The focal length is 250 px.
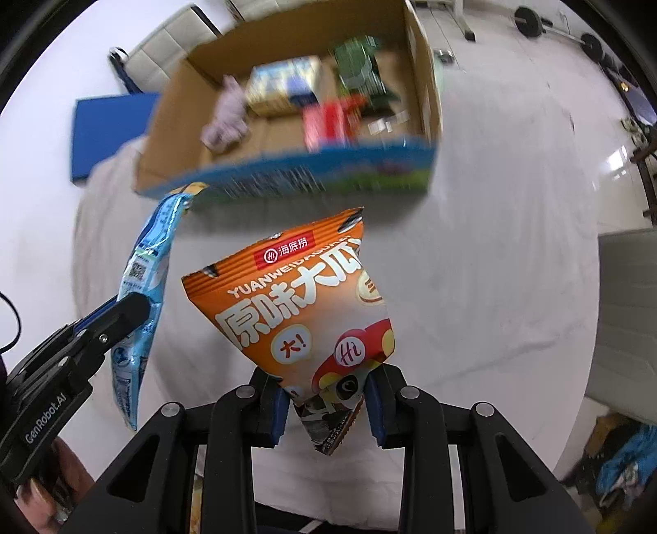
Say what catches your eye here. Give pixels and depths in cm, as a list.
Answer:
- snack bag [304, 312]: 7.7 cm

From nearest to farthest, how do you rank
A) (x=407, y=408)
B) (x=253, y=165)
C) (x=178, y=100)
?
1. (x=407, y=408)
2. (x=253, y=165)
3. (x=178, y=100)

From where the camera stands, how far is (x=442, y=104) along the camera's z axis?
0.23m

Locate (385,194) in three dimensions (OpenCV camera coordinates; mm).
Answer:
(60, -86, 246)

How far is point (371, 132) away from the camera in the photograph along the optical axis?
0.25m

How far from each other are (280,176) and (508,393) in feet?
1.04

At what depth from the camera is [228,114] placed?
268 mm

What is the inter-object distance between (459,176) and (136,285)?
295 millimetres

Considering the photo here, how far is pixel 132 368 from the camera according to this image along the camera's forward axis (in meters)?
0.11

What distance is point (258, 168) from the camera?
0.628ft

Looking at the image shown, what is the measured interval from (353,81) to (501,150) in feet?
0.61

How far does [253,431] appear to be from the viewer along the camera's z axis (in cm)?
6.0

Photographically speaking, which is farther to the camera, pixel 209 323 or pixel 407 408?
pixel 209 323

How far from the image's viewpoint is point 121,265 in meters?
0.37

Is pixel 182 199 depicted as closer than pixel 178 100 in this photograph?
Yes

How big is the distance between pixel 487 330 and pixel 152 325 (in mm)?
277

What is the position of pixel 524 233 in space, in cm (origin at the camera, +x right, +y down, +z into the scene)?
(20.7, -4.7, 20.3)

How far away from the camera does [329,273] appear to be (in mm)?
81
